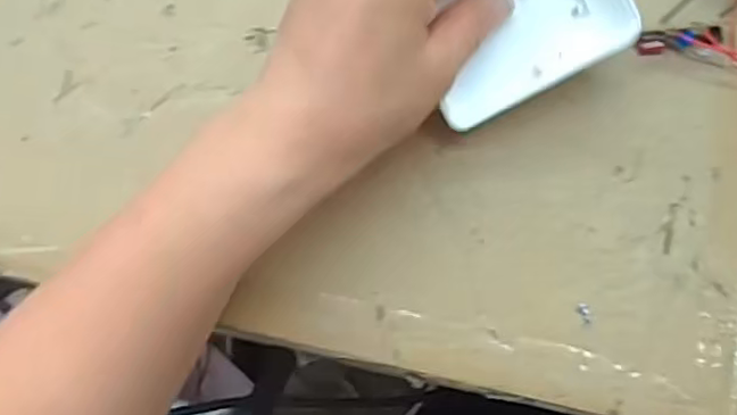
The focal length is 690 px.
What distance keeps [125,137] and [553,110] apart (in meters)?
0.189

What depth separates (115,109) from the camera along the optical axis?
0.323m

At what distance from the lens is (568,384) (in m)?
0.269

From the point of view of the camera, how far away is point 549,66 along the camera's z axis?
11.02 inches

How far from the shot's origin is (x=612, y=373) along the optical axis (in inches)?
10.54

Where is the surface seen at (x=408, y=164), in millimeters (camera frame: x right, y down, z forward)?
(19, -19, 298)

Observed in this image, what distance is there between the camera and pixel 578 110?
0.965 feet

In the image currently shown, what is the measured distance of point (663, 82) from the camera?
293 millimetres

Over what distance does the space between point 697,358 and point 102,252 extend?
0.221 metres

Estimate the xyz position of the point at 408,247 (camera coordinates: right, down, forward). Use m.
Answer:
(0.018, 0.016, 0.290)

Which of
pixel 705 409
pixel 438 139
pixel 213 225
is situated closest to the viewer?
pixel 213 225

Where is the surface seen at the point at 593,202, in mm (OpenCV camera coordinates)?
(97, -2, 287)

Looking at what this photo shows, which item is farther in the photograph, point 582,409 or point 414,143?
point 414,143

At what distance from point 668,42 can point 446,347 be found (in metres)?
0.170

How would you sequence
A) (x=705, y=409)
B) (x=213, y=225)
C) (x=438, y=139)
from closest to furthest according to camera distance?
(x=213, y=225) → (x=705, y=409) → (x=438, y=139)

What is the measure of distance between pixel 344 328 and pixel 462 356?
0.048 m

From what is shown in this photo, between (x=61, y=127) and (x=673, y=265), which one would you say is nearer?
(x=673, y=265)

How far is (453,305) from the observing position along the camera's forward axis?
0.923 feet

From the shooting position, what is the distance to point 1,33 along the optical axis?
34.2 centimetres

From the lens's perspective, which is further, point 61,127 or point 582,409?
point 61,127

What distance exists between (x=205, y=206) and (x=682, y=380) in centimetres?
19.1

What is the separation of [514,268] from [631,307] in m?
0.050

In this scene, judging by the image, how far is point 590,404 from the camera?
0.266 metres
